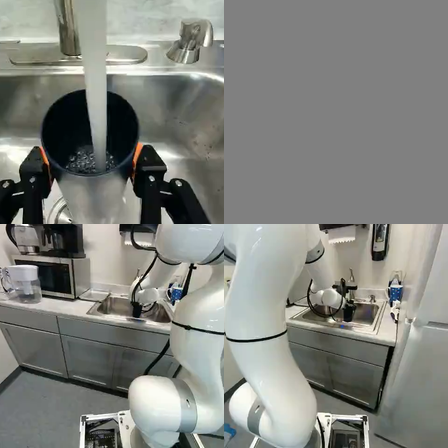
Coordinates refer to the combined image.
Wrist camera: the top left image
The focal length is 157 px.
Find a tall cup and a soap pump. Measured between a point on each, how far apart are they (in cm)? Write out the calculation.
Tall cup: at (86, 200), depth ~ 11.6 cm
Soap pump: at (190, 43), depth ~ 24.9 cm
Gap in the image plane ~ 23.7 cm
Depth gap = 24.9 - 11.6 = 13.3 cm
Distance = sqrt(gap in the image plane**2 + depth gap**2) = sqrt(23.7**2 + 13.3**2) = 27.2 cm
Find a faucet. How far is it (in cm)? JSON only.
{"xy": [66, 19], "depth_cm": 22.1}
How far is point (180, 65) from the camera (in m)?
0.267
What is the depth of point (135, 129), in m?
0.121
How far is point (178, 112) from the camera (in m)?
0.300
